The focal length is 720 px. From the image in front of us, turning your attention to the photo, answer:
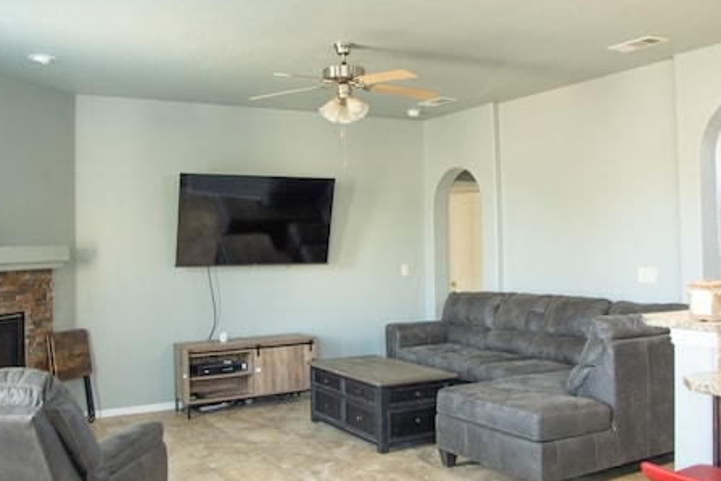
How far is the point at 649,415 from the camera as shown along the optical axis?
4.24m

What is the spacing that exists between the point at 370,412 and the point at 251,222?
2311mm

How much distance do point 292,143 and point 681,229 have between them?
357cm

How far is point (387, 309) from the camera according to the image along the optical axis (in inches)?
293

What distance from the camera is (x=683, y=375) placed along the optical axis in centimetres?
251

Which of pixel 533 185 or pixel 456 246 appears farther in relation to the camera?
pixel 456 246

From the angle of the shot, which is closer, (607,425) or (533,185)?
(607,425)

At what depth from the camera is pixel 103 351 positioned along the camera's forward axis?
20.1ft

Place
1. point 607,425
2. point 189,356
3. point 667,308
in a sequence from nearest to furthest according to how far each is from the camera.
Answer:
1. point 607,425
2. point 667,308
3. point 189,356

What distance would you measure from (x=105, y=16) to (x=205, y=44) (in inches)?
29.0

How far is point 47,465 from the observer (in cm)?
249

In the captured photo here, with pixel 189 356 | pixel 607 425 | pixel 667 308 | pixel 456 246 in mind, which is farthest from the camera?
pixel 456 246

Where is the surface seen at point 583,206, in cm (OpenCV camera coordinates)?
(187, -28, 599)

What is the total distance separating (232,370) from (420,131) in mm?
3238

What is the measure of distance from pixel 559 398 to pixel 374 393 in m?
1.31

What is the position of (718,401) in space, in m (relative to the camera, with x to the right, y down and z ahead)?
(1.16, 0.52, 2.34)

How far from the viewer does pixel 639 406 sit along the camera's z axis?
419cm

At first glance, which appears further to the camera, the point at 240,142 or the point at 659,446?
the point at 240,142

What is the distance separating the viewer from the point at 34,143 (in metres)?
5.59

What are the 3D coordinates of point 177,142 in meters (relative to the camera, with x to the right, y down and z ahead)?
(-1.64, -0.88, 6.44)

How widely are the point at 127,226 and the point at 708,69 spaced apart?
473 centimetres

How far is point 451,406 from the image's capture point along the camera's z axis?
4.41m

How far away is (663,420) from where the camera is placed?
4.31 metres
